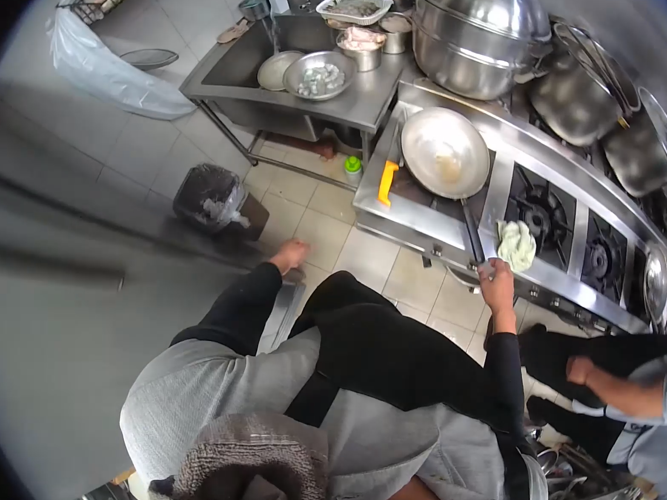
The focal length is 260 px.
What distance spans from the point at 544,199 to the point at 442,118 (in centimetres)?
47.1

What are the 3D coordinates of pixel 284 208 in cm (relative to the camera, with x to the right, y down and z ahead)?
(-30.8, -25.7, 161.3)

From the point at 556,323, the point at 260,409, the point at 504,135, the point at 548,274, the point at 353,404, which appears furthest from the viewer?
the point at 556,323

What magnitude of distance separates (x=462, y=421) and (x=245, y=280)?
1.318 ft

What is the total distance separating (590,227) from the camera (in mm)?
613

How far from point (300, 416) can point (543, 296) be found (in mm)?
1001

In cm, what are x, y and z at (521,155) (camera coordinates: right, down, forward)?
(64.9, -33.7, 69.6)

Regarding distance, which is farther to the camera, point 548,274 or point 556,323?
point 556,323

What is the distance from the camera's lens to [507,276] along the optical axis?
478 millimetres

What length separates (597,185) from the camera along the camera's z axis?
63.0cm

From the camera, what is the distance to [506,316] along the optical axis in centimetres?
43.9

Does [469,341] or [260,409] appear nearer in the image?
[260,409]

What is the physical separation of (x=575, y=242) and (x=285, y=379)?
989mm

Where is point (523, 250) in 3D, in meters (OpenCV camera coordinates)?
(0.544, -0.001, 0.609)

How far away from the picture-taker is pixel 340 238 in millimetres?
1516

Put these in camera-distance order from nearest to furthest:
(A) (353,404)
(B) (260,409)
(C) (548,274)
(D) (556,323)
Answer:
1. (B) (260,409)
2. (A) (353,404)
3. (C) (548,274)
4. (D) (556,323)

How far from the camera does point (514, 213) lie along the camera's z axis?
681 mm

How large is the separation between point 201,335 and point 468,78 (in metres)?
0.91

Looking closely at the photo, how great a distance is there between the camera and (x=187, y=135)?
1.01m

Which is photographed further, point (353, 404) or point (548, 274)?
point (548, 274)

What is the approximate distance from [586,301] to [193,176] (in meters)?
1.84

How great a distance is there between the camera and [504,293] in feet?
1.53

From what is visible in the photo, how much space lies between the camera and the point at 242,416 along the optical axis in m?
0.11
